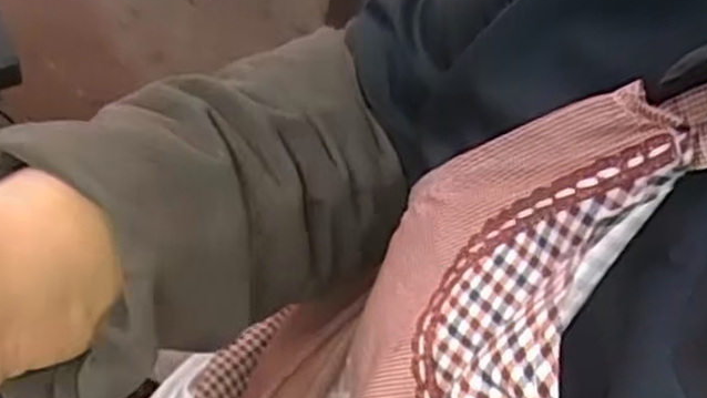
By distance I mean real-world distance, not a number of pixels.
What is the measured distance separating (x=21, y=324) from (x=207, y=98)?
0.119 metres

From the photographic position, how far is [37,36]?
4.569 ft

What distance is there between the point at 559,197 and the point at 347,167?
4.86 inches

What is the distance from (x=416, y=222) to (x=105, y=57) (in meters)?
1.260

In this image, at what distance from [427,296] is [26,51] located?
1271 millimetres

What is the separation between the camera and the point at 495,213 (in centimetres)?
26.5

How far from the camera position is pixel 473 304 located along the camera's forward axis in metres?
0.261

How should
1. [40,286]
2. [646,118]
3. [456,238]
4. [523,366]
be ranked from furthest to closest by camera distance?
1. [456,238]
2. [40,286]
3. [646,118]
4. [523,366]

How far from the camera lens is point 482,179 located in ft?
0.889

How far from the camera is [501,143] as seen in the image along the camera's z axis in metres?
0.262

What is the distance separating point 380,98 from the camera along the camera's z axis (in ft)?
1.229

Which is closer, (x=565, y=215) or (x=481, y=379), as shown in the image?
(x=481, y=379)

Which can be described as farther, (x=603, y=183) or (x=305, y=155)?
(x=305, y=155)

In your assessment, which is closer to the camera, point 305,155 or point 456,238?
point 456,238

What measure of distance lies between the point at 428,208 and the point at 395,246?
0.029 m

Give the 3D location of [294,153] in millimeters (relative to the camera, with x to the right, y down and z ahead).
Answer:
(-24, -18, 337)

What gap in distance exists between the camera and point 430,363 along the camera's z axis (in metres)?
0.269

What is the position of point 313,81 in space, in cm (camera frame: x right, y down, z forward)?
(-1.8, -5.1, 37.3)

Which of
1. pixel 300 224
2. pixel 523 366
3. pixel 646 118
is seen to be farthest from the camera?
pixel 300 224

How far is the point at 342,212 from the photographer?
357 mm

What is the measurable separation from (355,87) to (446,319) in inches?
5.76

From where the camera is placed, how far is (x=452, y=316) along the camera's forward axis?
0.265 metres

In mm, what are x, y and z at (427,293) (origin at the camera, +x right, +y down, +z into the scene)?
(23, 30, 283)
